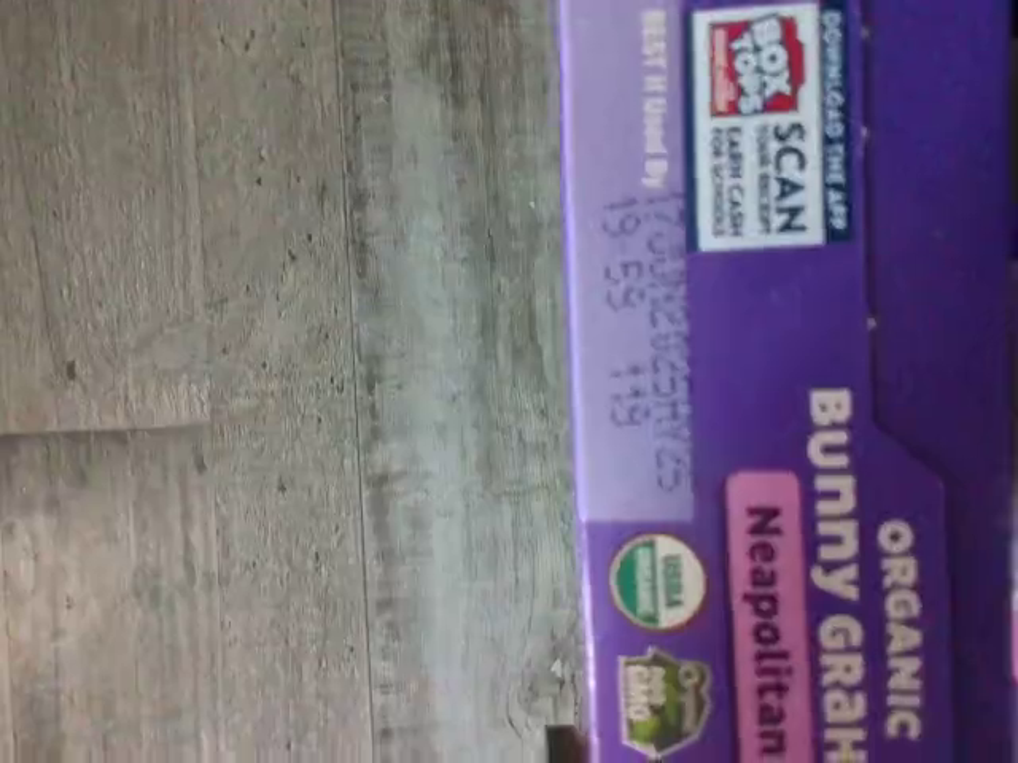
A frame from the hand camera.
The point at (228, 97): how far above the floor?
0 mm
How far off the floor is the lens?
374 mm
